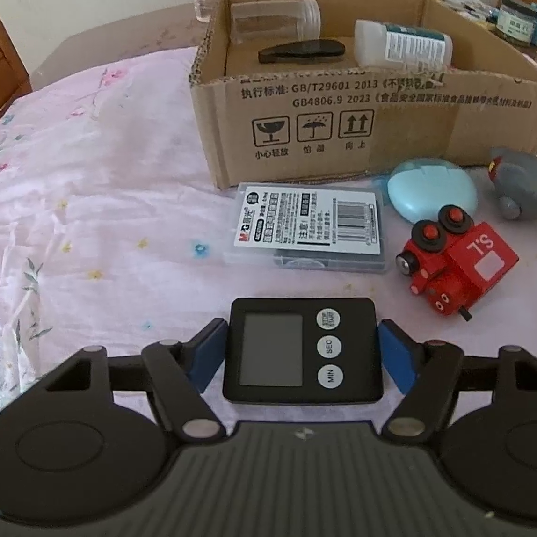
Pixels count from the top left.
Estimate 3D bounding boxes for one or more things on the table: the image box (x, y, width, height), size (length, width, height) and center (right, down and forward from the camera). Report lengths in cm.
1. red toy train: [396, 205, 122, 116]; [4.8, 4.8, 2.9]; [9.1, 0.0, 15.7] cm

